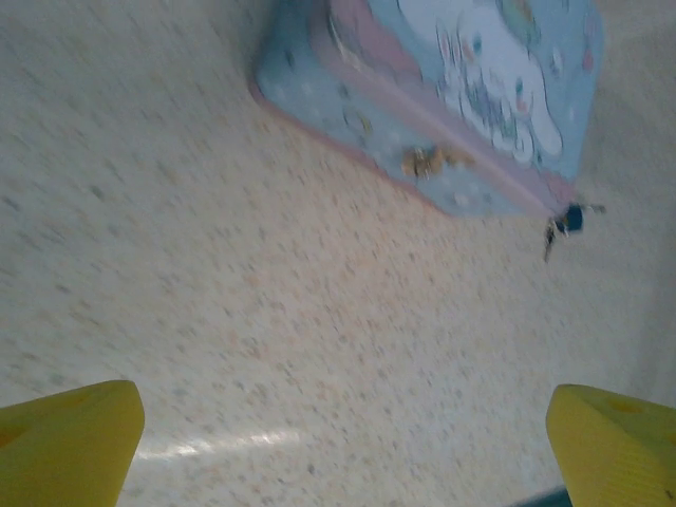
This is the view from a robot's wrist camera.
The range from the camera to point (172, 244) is 0.180 metres.
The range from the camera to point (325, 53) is 0.144 metres.
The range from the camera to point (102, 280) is 0.165 metres.
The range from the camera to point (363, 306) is 0.243 metres.
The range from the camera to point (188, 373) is 0.185 metres.
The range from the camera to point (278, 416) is 0.212 metres.
